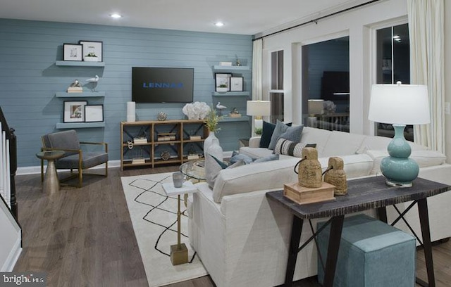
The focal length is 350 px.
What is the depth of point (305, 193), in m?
2.04
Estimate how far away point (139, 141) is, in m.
6.24
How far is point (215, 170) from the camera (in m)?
2.56
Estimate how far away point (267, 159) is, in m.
2.75
